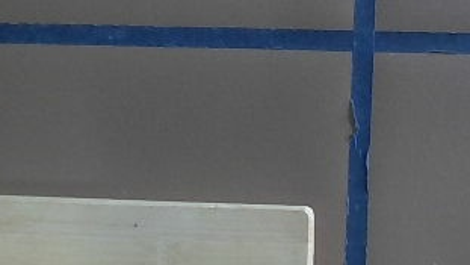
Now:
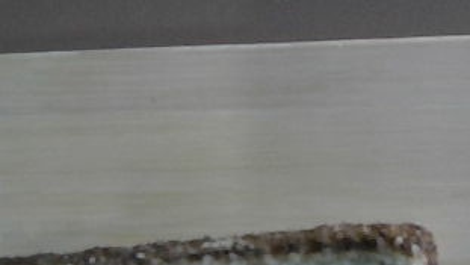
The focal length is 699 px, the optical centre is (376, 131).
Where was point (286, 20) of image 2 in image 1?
[6, 180]
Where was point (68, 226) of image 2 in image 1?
out of view
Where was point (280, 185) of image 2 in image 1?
out of view
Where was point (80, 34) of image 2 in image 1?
out of view
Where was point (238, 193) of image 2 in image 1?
out of view
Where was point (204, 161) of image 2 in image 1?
out of view
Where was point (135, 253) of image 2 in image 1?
out of view
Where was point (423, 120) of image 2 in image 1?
[63, 244]
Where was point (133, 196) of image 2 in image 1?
out of view
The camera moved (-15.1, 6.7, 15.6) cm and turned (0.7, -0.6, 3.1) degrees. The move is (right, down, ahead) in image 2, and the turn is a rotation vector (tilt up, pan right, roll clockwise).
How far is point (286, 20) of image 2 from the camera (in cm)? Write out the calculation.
In image 1: (6, 180)
Lens distortion: small
With the camera's turn undone = (6, 180) rotated by (-0.7, 0.6, -3.1) degrees = (18, 208)
Disparity in x = 18 - 286 = -268 px
Pixels from centre = 18 - 376 = -358 px
Depth = (focal length · move right - pixels from centre · move ahead) / disparity = (699 · (-15.1) - (-358) · 15.6) / (-268) = (-10554.9 - (-5584.8)) / (-268) = -4970.1 / (-268) = 18.5 cm
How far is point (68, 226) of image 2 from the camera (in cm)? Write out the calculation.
In image 1: out of view, so can't triangulate
Depth ≈ 17.5 cm
